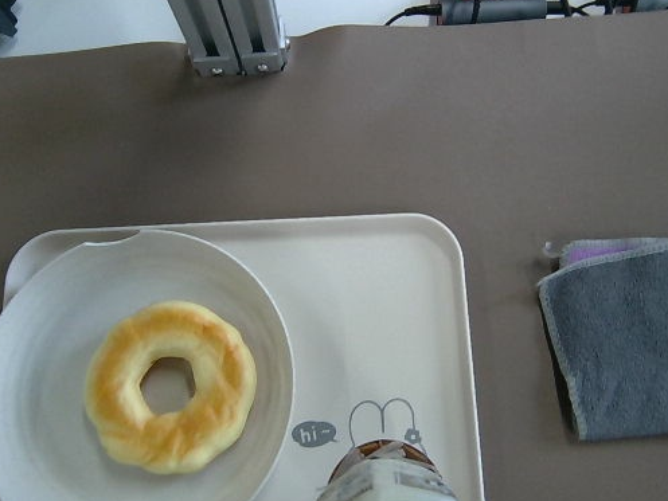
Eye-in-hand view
Q1. Guess how far the spot at x=352, y=31 is from the lens. (Unit: mm)
A1. I'd say 468 mm.

Q2. How far from the camera would you say the spot at x=493, y=423 is (mm)?
A2. Depth: 396 mm.

Q3. If I'm looking through this camera, how far away is the spot at x=575, y=273 (mm)?
A3. It's about 409 mm away.

Q4. camera to the spot at x=187, y=175 distance pls
(Unit: mm)
A4. It's roughly 444 mm from the lens.

